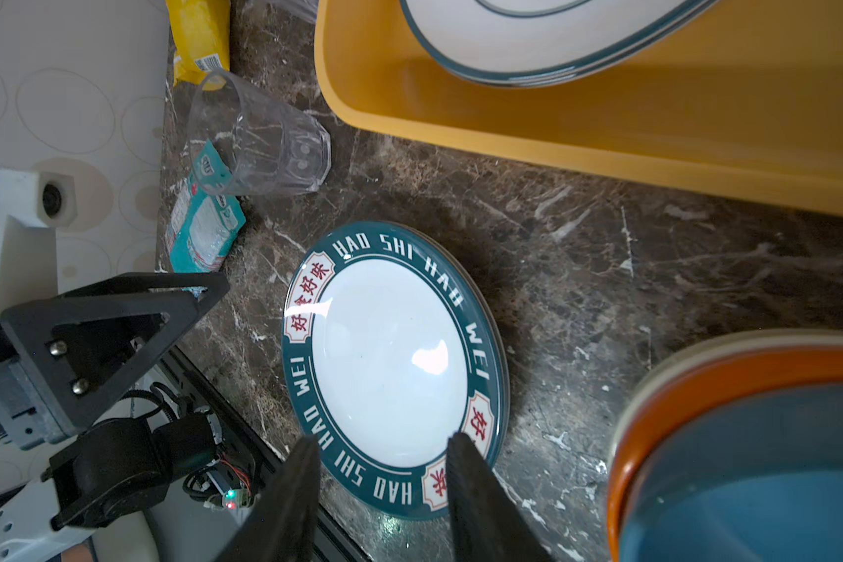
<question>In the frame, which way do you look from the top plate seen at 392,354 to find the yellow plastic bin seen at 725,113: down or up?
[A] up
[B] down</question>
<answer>[A]</answer>
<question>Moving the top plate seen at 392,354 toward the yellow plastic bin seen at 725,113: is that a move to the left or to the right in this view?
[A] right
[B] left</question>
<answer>[A]</answer>
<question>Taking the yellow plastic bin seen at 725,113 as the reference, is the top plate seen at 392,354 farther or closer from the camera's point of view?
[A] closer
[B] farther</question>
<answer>[B]</answer>
